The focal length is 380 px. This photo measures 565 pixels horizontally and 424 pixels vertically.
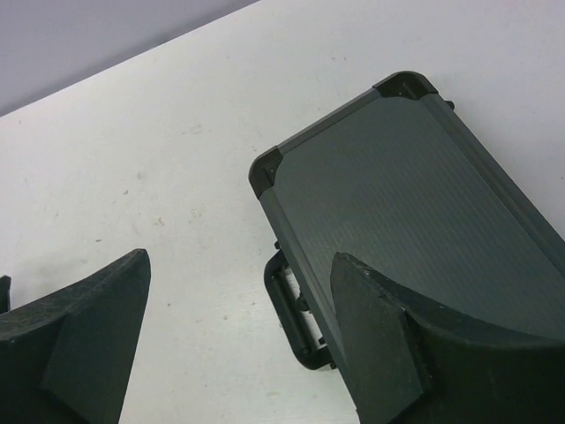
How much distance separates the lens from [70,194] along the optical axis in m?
0.672

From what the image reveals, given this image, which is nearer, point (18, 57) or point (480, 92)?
point (480, 92)

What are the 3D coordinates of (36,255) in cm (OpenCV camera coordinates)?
(-45.0, 8.0, 65.8)

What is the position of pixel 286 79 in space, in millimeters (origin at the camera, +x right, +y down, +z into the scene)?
(5, -200, 583)

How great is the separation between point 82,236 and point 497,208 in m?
0.605

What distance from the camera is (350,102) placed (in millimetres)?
428

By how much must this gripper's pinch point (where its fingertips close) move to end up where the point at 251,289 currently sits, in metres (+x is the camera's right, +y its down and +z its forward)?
(-0.025, 0.084, 0.358)

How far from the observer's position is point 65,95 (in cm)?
75.7

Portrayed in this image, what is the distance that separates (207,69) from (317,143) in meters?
0.319

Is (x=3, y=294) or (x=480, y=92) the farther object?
(x=3, y=294)

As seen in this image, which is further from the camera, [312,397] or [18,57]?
[18,57]

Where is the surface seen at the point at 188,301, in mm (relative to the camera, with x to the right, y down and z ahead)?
(-133, 126, 531)

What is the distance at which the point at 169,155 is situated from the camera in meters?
0.618

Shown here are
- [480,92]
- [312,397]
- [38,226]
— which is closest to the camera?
[312,397]

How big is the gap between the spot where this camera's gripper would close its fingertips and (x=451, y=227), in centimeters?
26.9

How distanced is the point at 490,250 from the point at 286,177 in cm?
20.4

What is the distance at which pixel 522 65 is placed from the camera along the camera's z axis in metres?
0.476

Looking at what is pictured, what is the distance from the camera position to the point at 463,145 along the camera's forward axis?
1.235 feet

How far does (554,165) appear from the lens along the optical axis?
435 mm

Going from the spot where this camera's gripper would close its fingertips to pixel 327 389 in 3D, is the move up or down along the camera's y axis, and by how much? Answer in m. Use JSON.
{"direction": "down", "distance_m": 0.184}

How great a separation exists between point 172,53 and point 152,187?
26.0 cm

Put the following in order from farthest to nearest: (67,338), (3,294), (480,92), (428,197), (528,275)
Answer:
(3,294) > (480,92) > (428,197) > (528,275) > (67,338)

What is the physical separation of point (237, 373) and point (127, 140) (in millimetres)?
436

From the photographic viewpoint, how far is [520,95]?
1.531 ft

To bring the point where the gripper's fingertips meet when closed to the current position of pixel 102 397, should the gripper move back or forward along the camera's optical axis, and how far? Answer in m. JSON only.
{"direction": "back", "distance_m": 0.051}

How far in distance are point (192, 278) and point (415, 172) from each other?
1.075 feet

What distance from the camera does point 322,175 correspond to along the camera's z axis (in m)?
0.414
